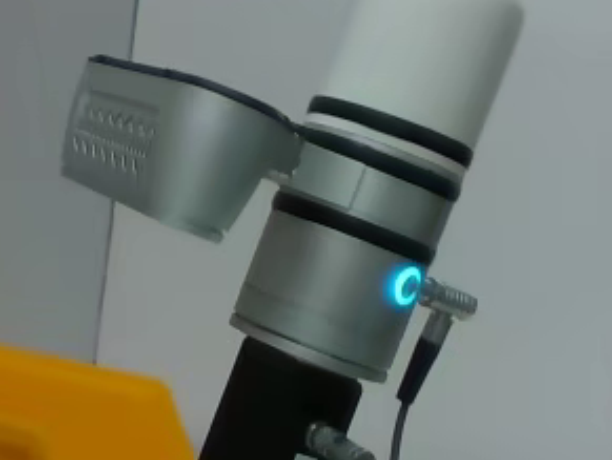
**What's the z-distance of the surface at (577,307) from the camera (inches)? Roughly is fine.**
37 in.

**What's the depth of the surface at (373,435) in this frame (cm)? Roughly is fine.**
98 cm.

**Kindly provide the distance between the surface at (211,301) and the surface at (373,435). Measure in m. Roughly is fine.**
0.16 m.

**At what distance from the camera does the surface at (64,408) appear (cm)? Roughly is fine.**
70 cm.

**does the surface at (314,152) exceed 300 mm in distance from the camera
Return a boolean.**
True

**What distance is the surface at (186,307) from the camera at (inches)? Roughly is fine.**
40 in.

